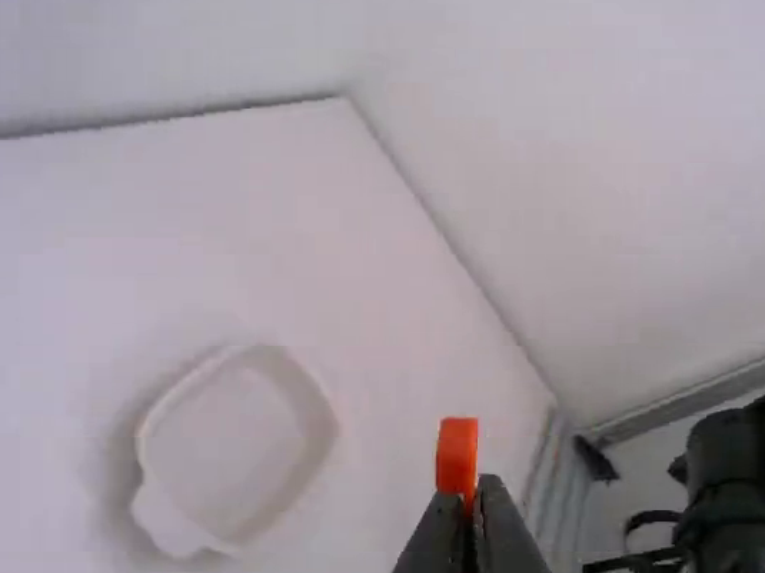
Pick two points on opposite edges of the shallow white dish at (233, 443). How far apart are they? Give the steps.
Actual span ≈ 14.1 cm
Edges: (168, 391), (282, 513)
Apparent span = √((282 − 168)² + (513 − 391)²) = 167 px
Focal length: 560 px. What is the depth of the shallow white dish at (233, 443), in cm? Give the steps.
Depth = focal length × actual span / apparent span = 560 × 14.1 / 167 = 47.3 cm
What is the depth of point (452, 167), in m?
0.98
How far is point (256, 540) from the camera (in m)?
0.44
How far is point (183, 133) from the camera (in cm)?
63.5
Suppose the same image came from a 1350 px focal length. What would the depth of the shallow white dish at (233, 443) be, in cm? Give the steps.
Depth = focal length × actual span / apparent span = 1350 × 14.1 / 167 = 114.0 cm
